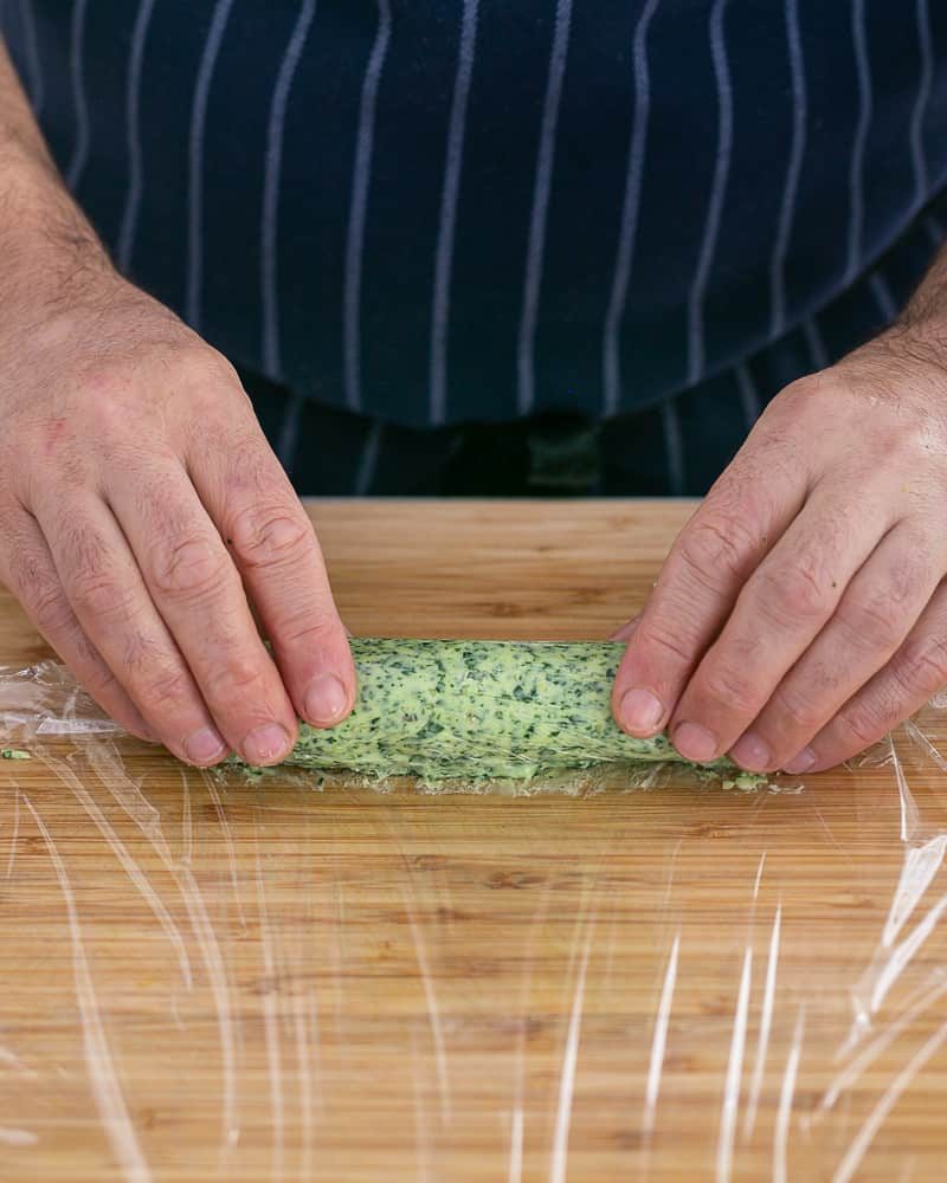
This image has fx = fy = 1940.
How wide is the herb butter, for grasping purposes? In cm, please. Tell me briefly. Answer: 3.3 cm wide.
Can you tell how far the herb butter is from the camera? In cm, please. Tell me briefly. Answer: The camera is 47.5 cm from the herb butter.
